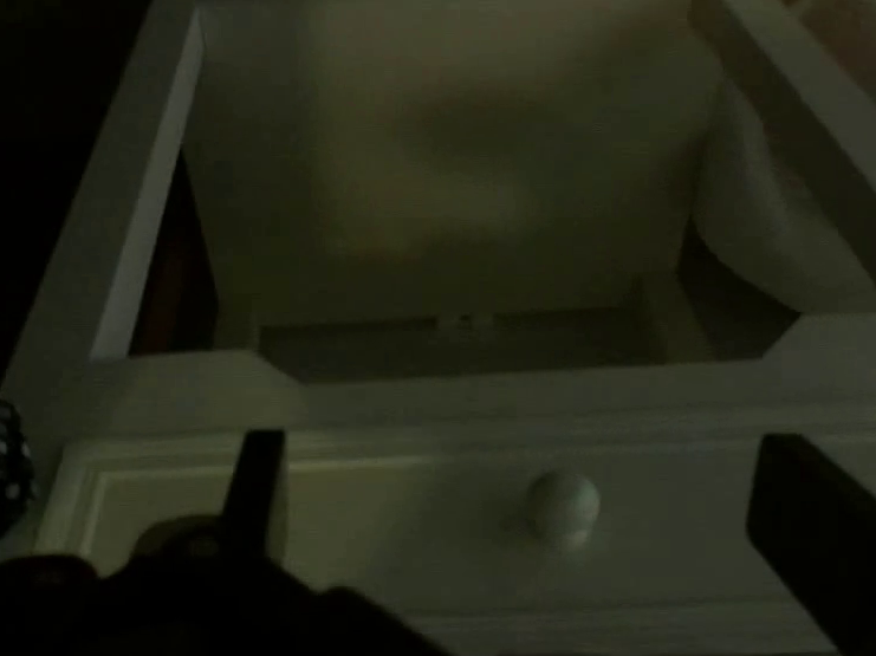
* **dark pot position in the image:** No dark pot in view
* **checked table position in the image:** Not in this picture
* **the round white knob width across:** 2.1 cm
